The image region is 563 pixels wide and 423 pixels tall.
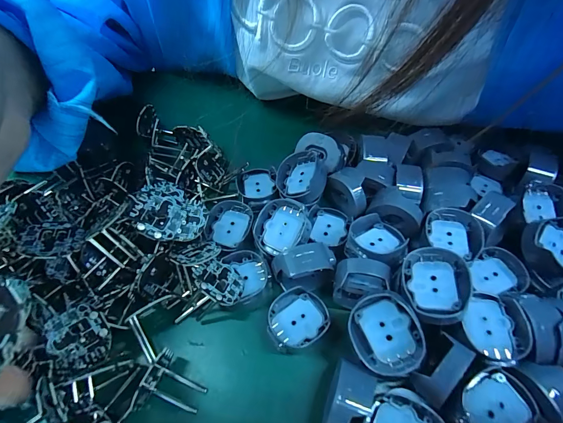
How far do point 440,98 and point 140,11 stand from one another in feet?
0.664

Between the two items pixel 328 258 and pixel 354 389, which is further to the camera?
pixel 328 258

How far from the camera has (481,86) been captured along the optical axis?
16.2 cm

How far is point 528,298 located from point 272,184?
134mm

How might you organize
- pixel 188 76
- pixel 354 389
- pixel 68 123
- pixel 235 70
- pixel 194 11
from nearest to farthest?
pixel 354 389 → pixel 68 123 → pixel 194 11 → pixel 235 70 → pixel 188 76

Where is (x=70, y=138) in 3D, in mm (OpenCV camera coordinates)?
(-100, -34, 151)

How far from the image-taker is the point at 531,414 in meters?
0.112

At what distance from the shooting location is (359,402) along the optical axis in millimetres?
111

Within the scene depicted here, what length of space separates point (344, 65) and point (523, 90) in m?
0.091

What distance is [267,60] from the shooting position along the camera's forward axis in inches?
7.53

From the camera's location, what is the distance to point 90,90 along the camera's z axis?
14.4 centimetres

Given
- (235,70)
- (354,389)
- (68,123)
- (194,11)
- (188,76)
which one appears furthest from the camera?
(188,76)

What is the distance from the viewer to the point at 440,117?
0.637 feet

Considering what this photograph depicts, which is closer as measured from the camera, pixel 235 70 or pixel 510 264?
pixel 510 264

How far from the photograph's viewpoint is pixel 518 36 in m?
0.134

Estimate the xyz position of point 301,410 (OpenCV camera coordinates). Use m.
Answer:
(0.008, 0.083, 0.134)

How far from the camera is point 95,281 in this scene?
147 millimetres

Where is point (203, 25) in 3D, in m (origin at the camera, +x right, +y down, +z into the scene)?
(-0.051, -0.120, 0.206)

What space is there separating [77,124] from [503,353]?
20.4cm

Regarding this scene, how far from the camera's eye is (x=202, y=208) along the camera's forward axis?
16.2 centimetres

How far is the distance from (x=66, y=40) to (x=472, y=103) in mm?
199

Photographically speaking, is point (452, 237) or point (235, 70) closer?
point (452, 237)

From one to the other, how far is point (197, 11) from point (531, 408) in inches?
10.03
